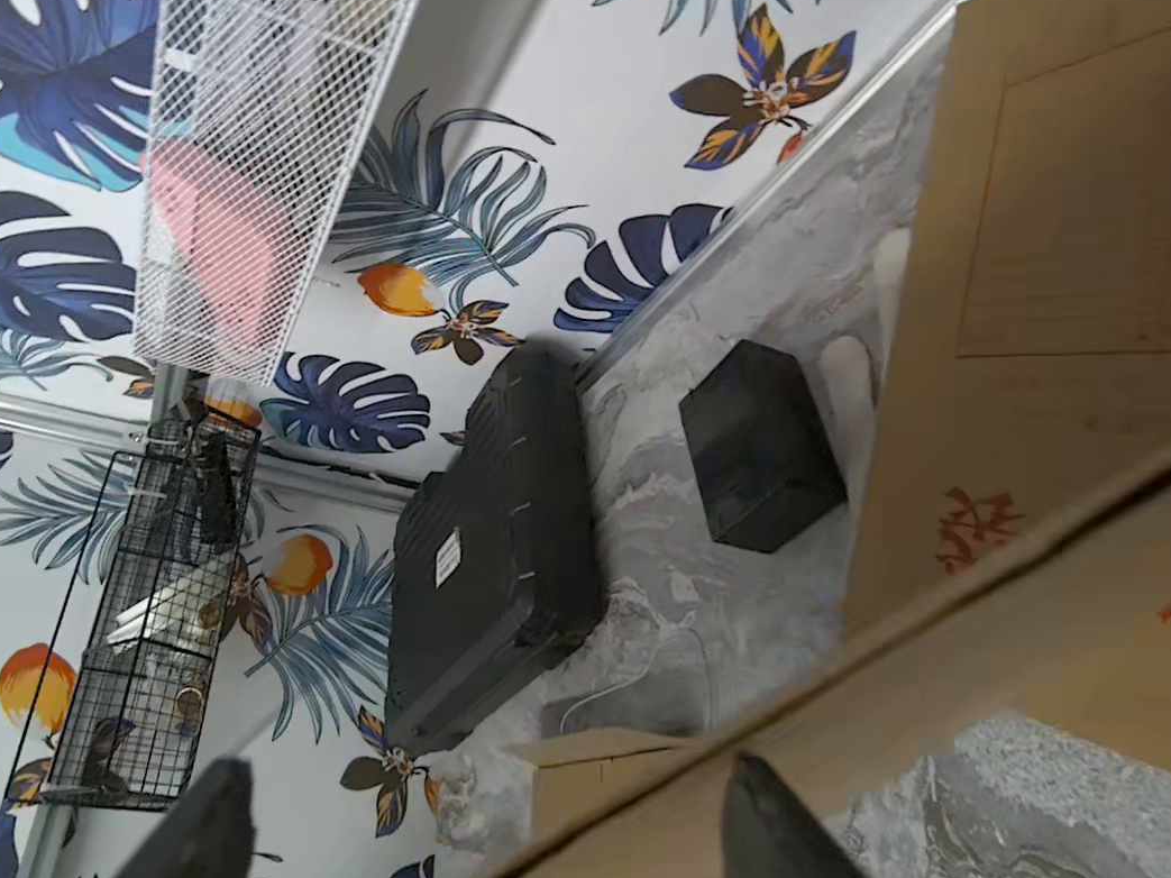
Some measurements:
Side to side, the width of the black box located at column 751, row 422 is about 80 millimeters.
